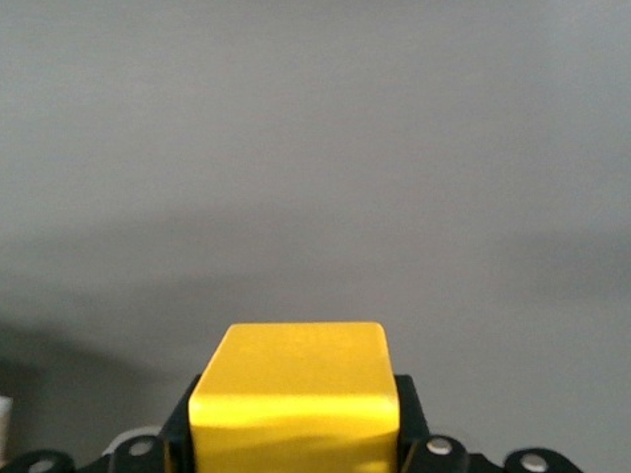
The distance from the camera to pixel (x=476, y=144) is 390mm.
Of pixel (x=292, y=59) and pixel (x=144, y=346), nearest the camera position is pixel (x=292, y=59).
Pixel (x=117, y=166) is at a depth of 423mm.
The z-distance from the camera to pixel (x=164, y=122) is 408mm.
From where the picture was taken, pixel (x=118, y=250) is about 447mm away.
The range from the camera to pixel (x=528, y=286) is 421mm.
